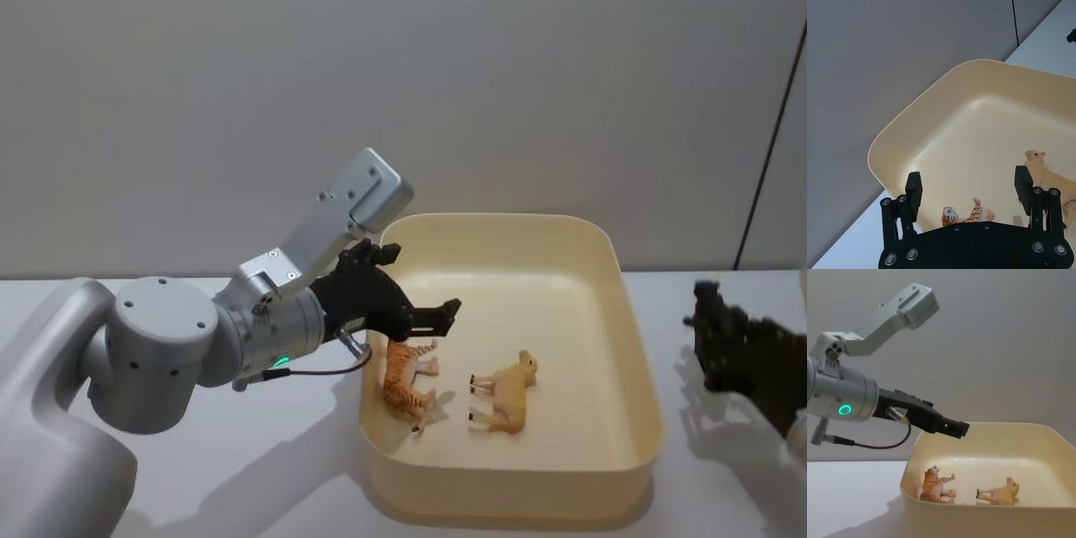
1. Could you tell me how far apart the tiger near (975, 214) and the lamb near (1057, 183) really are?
around 10.5 centimeters
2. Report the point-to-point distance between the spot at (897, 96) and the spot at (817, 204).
around 17.3 centimeters
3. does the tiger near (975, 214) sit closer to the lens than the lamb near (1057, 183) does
nope
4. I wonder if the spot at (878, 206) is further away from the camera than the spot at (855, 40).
yep
